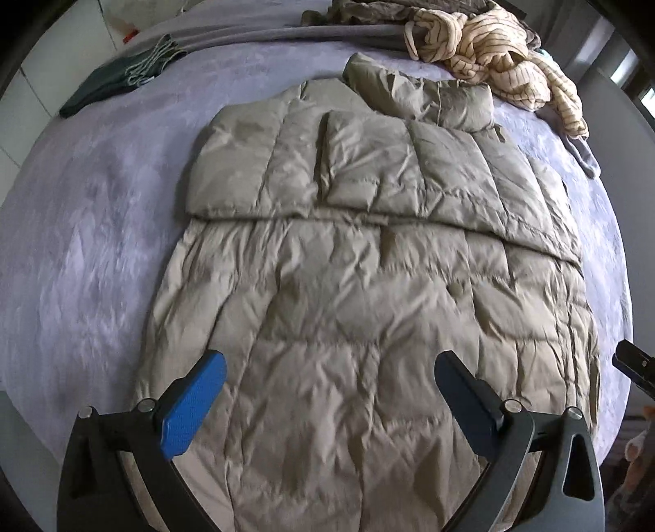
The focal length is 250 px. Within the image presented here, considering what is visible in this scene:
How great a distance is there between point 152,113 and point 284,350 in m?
0.44

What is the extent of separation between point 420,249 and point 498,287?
9.0 cm

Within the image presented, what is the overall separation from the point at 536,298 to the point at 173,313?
359mm

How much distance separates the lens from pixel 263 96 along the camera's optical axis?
303 millimetres

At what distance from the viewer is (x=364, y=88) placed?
0.27m

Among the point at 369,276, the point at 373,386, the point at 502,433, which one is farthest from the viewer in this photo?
the point at 369,276

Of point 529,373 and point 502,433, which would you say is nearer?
point 502,433

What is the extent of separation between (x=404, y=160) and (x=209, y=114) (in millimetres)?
288

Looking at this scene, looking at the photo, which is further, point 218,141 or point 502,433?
point 218,141

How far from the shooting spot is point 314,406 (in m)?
0.17

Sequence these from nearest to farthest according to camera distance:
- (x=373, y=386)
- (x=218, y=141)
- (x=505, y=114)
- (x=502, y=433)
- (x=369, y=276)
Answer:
(x=502, y=433), (x=373, y=386), (x=369, y=276), (x=218, y=141), (x=505, y=114)

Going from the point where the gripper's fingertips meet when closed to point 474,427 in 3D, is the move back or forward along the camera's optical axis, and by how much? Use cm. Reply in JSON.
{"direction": "back", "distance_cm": 6.7}

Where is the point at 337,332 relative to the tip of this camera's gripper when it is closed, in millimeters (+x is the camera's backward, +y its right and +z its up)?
(-51, 5, -5)

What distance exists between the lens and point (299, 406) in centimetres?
16.5

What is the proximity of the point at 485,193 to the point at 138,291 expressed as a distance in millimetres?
381

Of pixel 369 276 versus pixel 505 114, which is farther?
pixel 505 114

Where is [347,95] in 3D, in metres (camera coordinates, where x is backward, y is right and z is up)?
(-0.266, 0.022, 0.237)

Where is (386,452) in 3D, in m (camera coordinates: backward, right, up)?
(-0.145, 0.040, -0.125)

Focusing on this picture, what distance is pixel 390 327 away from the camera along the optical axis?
17.9cm

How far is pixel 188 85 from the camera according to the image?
310 millimetres

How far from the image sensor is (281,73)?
0.33m

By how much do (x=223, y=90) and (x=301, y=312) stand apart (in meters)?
0.39

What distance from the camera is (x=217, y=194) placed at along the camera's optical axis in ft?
0.71

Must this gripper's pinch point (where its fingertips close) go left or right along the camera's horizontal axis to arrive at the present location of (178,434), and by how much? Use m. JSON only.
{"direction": "left", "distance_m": 0.048}

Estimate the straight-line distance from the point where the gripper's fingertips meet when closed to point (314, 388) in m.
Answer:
0.06

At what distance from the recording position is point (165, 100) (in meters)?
0.29

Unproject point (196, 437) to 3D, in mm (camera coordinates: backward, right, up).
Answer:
(-158, -112, -133)
